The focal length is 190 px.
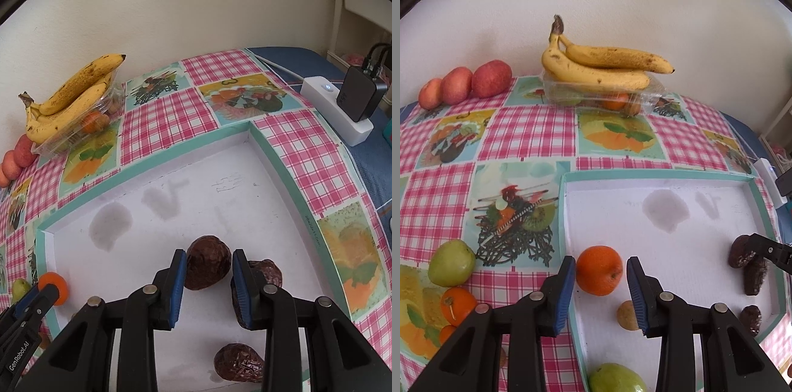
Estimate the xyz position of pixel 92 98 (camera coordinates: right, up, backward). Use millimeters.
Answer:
(-158, 149, -218)

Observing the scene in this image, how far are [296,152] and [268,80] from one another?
15.5cm

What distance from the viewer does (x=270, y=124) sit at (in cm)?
18.7

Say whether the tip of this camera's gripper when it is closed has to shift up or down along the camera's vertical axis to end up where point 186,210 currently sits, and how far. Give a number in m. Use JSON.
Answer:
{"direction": "up", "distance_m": 0.031}

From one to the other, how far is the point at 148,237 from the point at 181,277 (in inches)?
3.37

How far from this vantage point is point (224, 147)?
182 millimetres

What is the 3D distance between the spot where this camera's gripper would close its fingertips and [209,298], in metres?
0.04

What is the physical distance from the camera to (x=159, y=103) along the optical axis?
258 millimetres

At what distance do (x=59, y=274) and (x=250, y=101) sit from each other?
33.2 centimetres

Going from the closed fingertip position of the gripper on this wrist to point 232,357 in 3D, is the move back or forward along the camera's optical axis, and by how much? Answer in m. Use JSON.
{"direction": "back", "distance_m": 0.034}

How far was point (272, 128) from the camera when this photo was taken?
0.18m

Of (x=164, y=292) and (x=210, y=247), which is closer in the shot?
(x=164, y=292)

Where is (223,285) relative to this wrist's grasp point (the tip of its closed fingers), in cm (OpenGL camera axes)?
(1.3, -2.9, -1.2)

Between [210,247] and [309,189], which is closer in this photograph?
[210,247]

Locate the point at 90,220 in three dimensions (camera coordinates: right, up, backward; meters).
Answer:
(-0.124, -0.027, -0.191)

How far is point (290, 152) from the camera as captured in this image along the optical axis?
6.77 inches

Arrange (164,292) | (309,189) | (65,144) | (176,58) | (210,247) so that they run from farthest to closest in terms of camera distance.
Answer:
(176,58), (65,144), (309,189), (210,247), (164,292)

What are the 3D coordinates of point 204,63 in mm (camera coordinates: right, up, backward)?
(11, 255, -286)

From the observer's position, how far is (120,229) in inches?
7.00

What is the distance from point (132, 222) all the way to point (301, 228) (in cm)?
15.8

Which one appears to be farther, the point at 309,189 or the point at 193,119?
the point at 193,119

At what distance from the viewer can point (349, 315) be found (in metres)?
0.08

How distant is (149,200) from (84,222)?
0.09 m

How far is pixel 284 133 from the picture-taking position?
0.590 feet

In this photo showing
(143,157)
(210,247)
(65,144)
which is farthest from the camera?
(65,144)

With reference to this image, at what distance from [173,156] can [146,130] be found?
0.260ft

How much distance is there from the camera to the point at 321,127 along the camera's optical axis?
17.3 cm
